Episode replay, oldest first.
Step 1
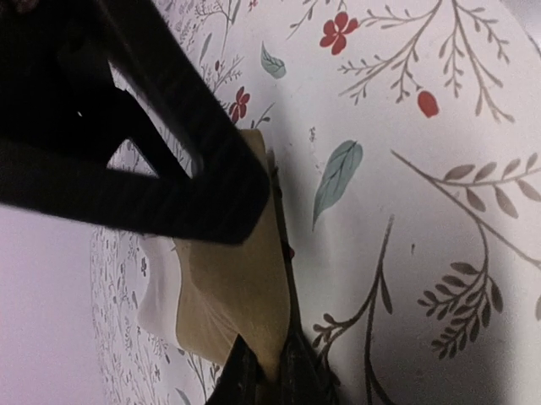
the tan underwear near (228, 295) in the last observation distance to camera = 0.082 metres
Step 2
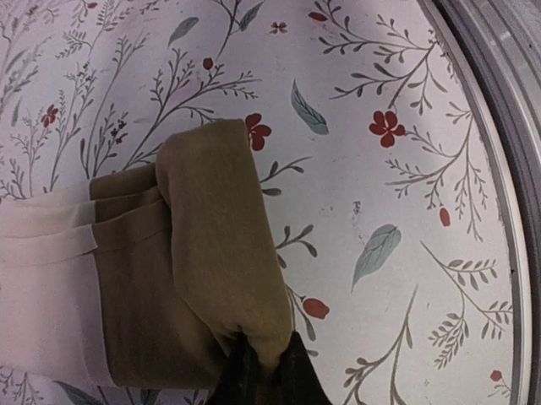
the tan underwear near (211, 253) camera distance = 0.084 metres
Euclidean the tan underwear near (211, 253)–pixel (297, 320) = 0.046 metres
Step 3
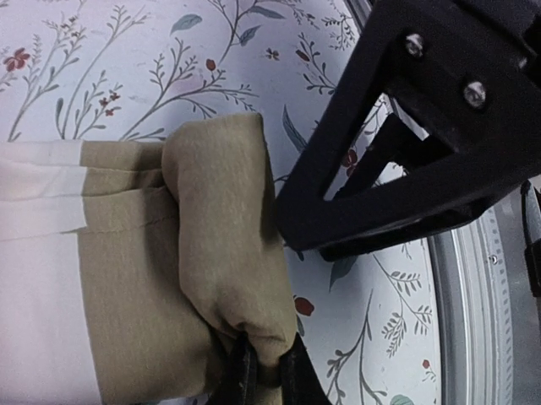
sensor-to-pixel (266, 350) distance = 0.077 metres
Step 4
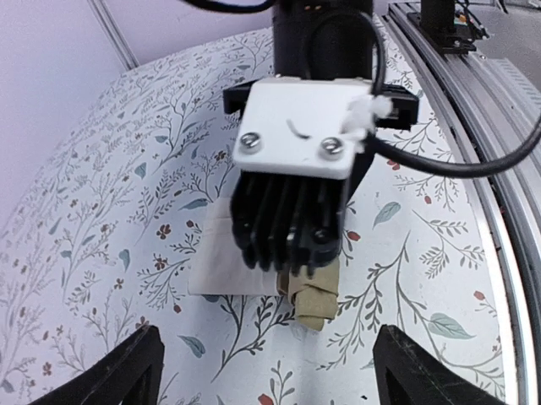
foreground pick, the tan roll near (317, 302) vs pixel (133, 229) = The tan roll near (317, 302)
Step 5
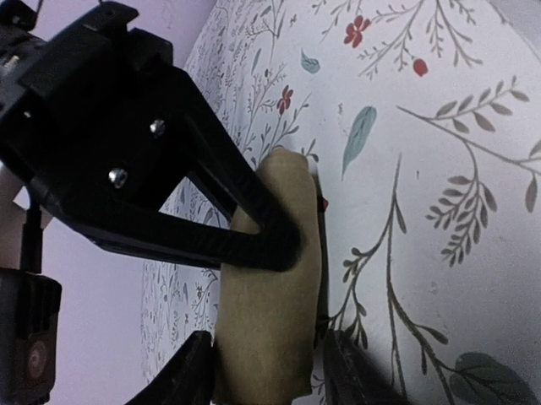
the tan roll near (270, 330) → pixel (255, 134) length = 0.139 metres
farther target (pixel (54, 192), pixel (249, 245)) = Pixel (249, 245)
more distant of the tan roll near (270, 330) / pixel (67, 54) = The tan roll near (270, 330)
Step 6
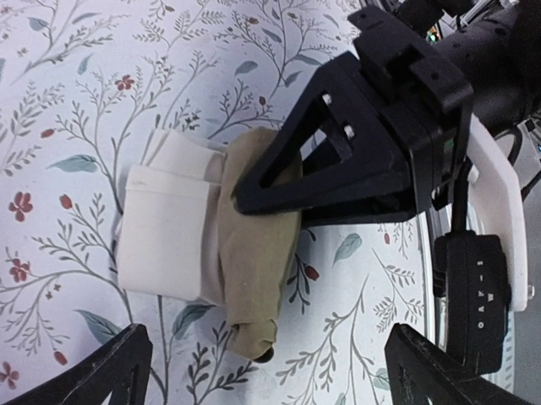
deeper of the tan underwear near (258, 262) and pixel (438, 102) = The tan underwear near (258, 262)
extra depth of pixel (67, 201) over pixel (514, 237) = 0.064 metres
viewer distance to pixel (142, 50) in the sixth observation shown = 0.184 metres
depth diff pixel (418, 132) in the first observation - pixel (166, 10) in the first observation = -0.247 metres
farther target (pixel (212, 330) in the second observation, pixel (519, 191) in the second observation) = Pixel (519, 191) in the second observation
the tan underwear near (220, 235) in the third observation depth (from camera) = 0.081 metres
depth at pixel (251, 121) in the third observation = 0.091 metres
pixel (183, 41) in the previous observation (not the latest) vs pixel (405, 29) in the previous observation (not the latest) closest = Pixel (405, 29) in the previous observation (not the latest)
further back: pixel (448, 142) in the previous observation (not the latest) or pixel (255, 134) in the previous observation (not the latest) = Pixel (255, 134) in the previous observation (not the latest)
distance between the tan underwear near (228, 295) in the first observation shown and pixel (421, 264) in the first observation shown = 0.055 metres
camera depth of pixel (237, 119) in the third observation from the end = 0.353 metres
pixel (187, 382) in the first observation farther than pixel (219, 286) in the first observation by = 0.075 metres
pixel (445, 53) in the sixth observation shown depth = 0.097 metres
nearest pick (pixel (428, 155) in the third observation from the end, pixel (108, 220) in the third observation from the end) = Pixel (428, 155) in the third observation from the end
